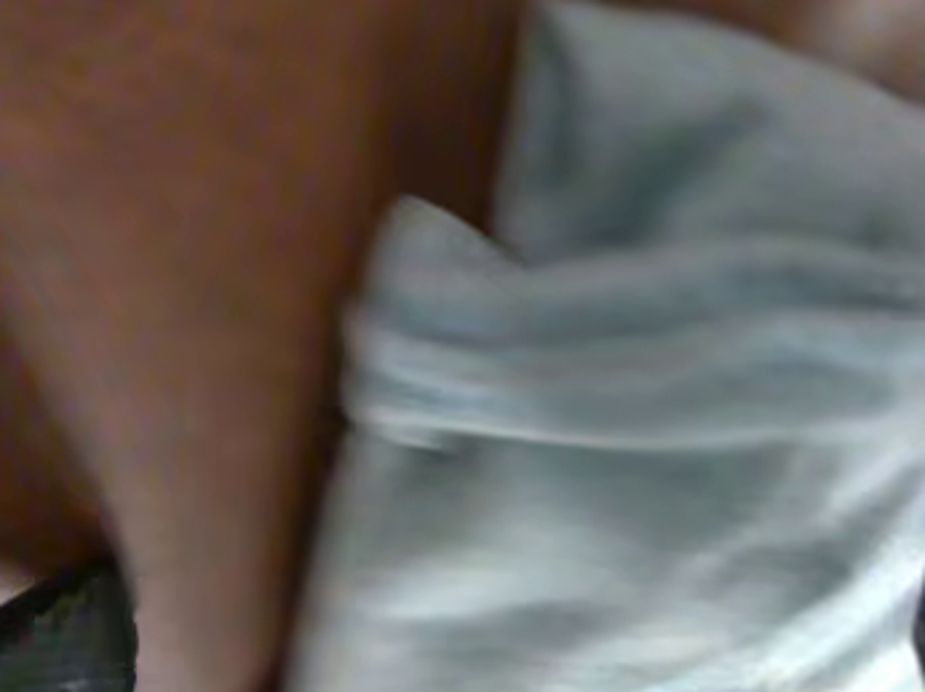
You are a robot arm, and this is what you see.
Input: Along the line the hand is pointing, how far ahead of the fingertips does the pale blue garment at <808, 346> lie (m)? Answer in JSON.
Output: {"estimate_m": 0.034}
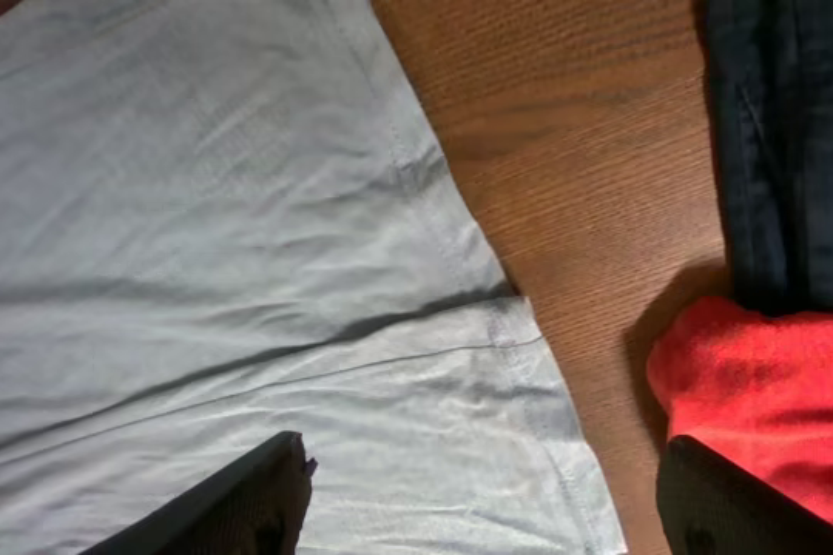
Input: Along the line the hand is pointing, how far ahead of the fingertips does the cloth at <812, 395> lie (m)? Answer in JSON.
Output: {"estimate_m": 0.080}
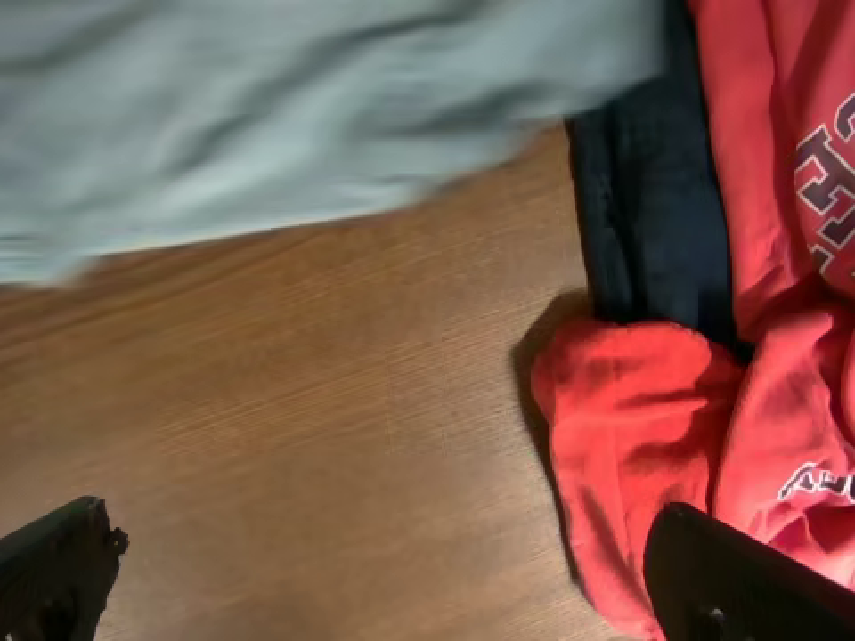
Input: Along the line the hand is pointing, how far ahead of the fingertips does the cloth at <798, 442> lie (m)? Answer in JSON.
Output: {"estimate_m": 0.159}
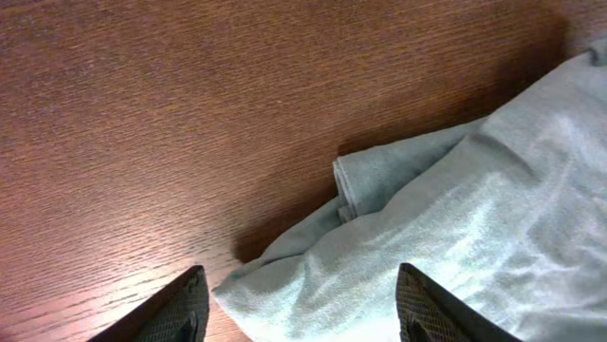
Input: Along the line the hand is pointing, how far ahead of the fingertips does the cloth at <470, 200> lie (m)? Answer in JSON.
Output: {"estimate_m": 0.040}
